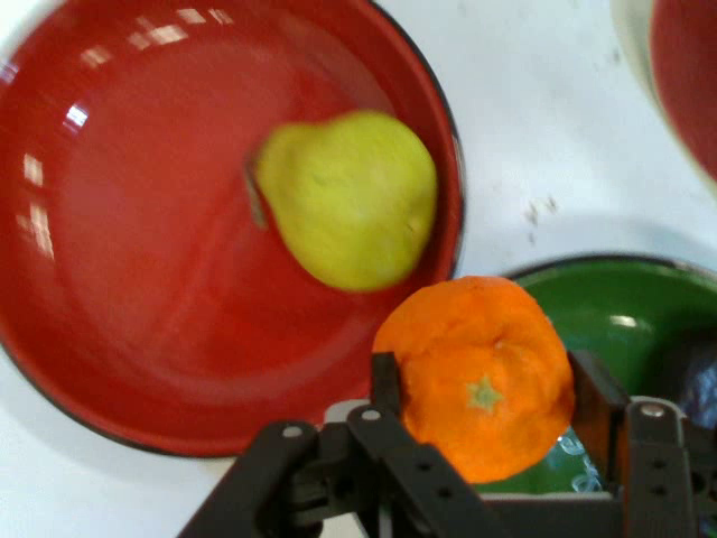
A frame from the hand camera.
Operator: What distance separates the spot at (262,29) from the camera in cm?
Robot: approx. 35.8 cm
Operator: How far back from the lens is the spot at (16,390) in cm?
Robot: approx. 35.8 cm
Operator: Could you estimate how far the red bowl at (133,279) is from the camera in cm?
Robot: approx. 35.7 cm
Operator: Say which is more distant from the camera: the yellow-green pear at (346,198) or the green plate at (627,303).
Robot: the green plate
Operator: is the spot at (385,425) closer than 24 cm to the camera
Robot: yes
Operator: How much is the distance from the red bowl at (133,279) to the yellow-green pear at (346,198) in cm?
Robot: approx. 14.1 cm
